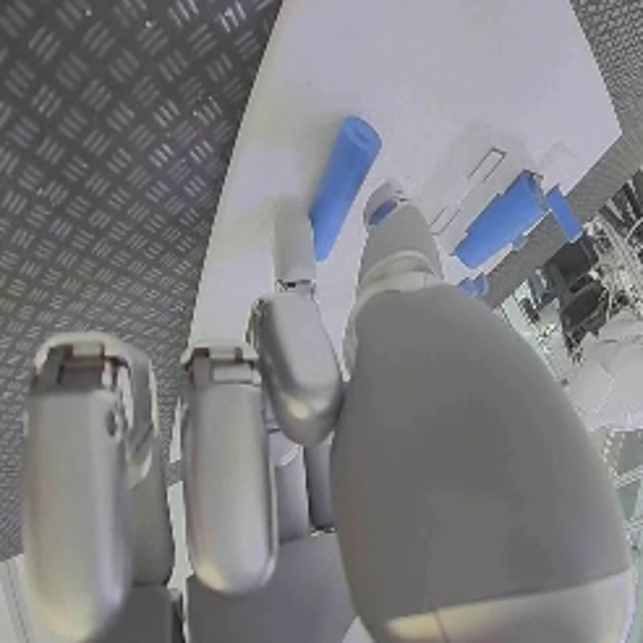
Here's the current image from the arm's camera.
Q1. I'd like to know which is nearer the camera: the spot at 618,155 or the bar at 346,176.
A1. the bar at 346,176

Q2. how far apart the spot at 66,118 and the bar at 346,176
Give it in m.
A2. ~0.084 m

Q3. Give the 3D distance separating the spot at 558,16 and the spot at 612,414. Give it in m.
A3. ~0.359 m

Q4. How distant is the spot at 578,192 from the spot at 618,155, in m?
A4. ~0.071 m

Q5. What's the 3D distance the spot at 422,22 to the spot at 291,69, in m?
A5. ~0.044 m

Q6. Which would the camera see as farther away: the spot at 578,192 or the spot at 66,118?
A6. the spot at 578,192

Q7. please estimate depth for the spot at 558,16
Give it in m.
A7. ~0.110 m

